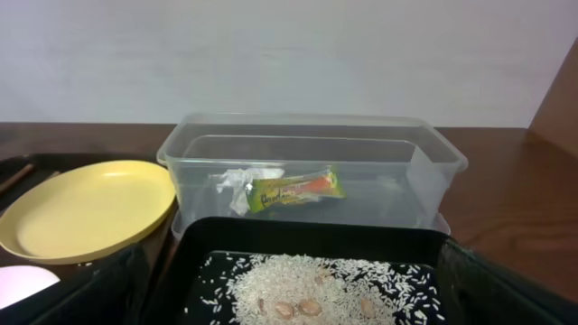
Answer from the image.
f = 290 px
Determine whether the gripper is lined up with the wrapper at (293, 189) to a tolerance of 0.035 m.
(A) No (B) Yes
(A) No

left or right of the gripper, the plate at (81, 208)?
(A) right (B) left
(B) left

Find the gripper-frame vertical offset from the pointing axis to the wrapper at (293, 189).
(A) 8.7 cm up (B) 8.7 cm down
(B) 8.7 cm down

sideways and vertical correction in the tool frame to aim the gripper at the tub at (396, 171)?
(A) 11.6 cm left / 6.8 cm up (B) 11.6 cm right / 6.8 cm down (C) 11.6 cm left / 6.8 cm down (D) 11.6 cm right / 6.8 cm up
(B) 11.6 cm right / 6.8 cm down

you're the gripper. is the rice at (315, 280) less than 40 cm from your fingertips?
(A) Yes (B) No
(A) Yes

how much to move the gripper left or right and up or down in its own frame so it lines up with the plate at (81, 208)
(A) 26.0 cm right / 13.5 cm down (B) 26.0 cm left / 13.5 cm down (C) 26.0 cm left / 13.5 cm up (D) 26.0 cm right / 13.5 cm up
(B) 26.0 cm left / 13.5 cm down

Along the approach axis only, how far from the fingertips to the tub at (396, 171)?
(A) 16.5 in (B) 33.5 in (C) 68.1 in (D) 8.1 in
(D) 8.1 in

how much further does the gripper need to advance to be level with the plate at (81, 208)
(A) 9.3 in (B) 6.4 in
(A) 9.3 in

